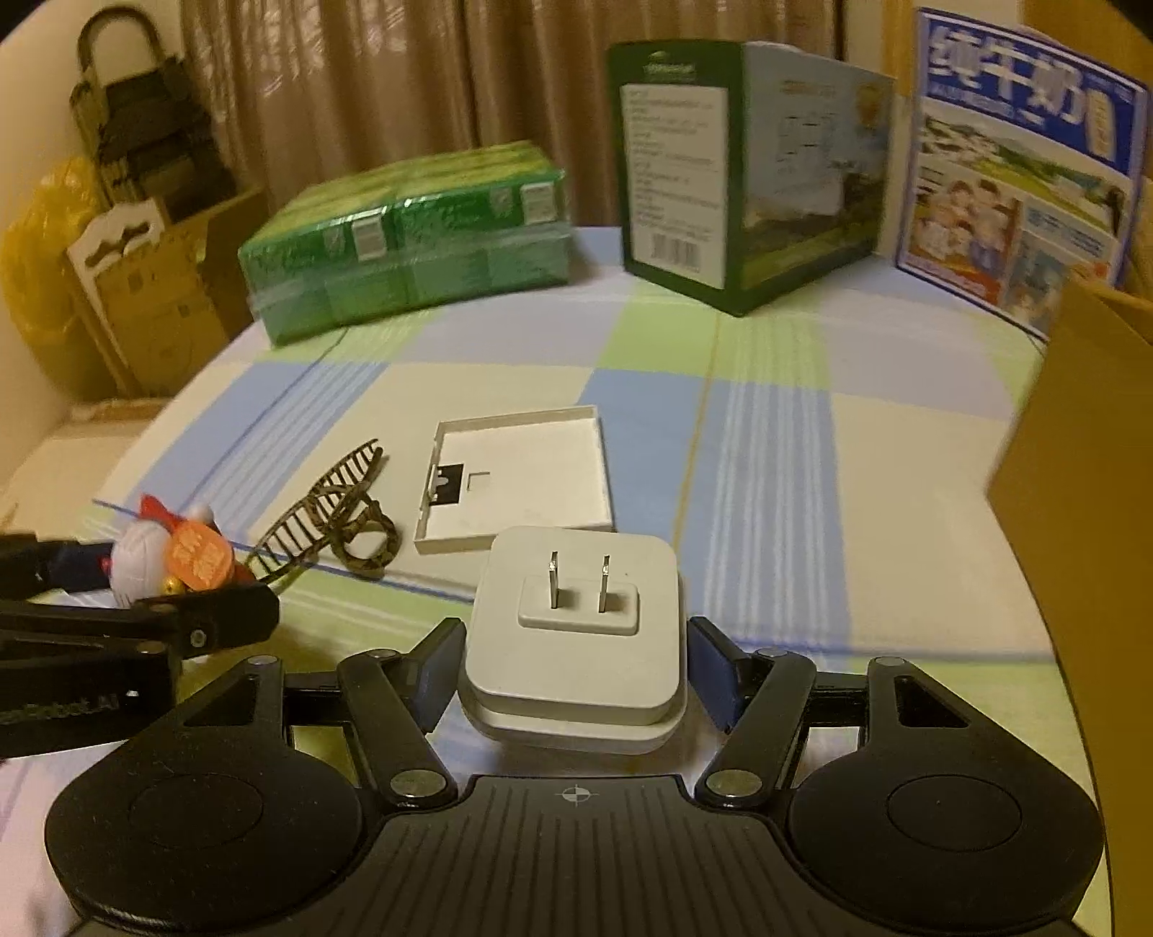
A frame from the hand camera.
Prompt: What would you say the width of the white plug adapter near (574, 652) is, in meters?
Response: 0.050

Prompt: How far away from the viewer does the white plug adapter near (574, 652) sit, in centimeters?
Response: 11.9

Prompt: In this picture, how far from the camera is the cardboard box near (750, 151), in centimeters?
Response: 28.0

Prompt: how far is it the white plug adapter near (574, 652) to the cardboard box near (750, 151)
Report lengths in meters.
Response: 0.323

